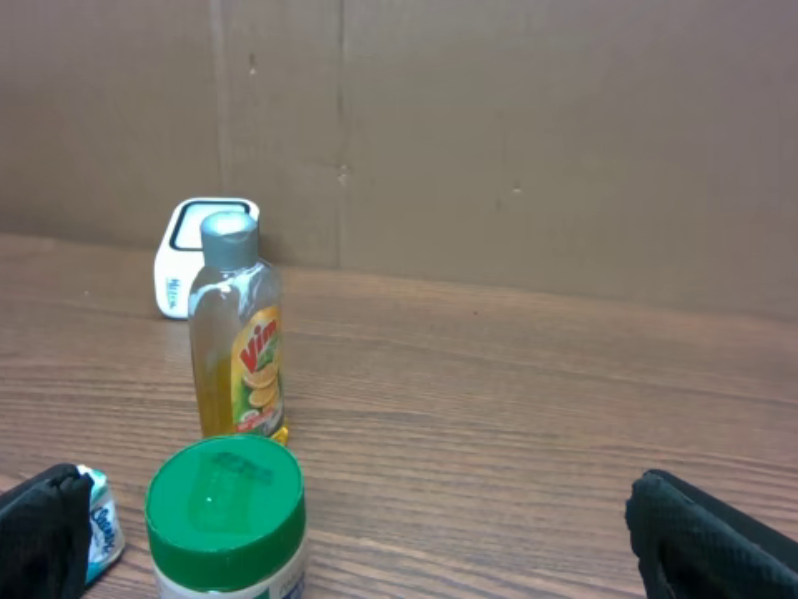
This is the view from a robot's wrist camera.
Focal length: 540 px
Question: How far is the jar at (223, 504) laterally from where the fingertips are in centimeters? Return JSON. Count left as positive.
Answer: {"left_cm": 6}

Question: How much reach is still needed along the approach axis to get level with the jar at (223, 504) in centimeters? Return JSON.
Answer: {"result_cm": 9}

